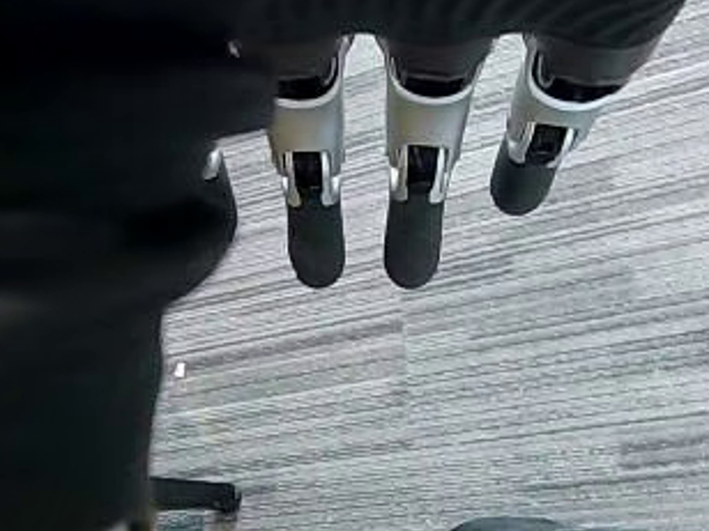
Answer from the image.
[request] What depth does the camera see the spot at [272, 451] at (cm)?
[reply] 65.2 cm
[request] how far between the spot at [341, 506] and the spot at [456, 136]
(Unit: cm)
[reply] 52.2 cm
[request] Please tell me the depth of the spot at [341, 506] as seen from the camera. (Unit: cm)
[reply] 60.8 cm
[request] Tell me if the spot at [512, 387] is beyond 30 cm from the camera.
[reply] Yes
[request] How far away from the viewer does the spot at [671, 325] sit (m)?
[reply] 0.543 m
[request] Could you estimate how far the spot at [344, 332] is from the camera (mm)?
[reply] 660 mm
